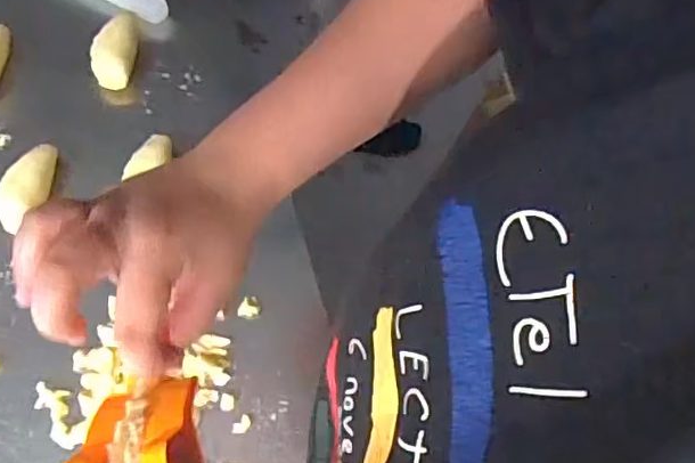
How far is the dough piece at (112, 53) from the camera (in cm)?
63.8
